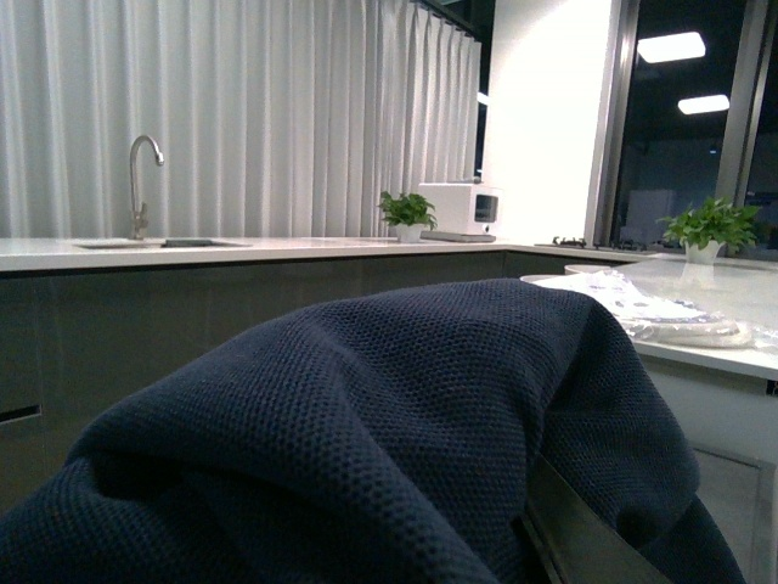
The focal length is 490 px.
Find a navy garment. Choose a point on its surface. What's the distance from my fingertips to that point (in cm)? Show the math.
Where the fingertips would meet: pixel (427, 406), depth ≈ 10.0 cm
Navy garment: pixel (247, 493), depth ≈ 6.4 cm
Ahead = object depth − fingertip depth = 6.4 − 10.0 = -3.6 cm
Right of the fingertips ≈ -2.7 cm
Down from the fingertips ≈ 0.3 cm
Distance = √(ahead² + right² + down²) = √((-3.6)² + (-2.7)² + 0.3²) = 4.5 cm
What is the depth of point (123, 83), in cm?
196.5
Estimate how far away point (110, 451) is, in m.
0.071
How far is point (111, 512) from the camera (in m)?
0.066
